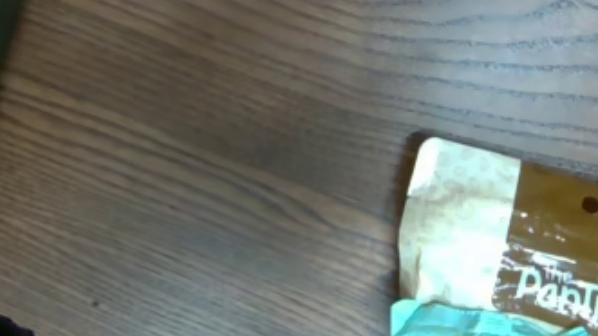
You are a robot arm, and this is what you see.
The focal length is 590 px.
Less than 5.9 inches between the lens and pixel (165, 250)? Nope.
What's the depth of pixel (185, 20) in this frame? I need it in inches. ~10.5 inches.
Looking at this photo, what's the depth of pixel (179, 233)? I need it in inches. ~11.3 inches.
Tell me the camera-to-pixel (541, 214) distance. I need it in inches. ~9.6 inches.
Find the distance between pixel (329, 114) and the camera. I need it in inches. ~10.6 inches.
